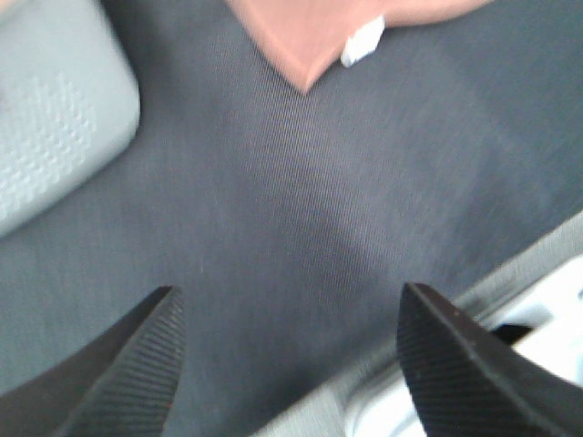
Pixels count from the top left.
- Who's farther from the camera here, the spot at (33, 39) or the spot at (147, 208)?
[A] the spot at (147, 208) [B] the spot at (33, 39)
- [A] the spot at (147, 208)
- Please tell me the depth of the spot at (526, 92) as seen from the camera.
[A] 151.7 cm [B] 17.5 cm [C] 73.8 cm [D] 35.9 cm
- [D] 35.9 cm
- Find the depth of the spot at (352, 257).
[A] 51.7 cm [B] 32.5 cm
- [B] 32.5 cm
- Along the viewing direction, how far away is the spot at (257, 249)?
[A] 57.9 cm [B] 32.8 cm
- [B] 32.8 cm
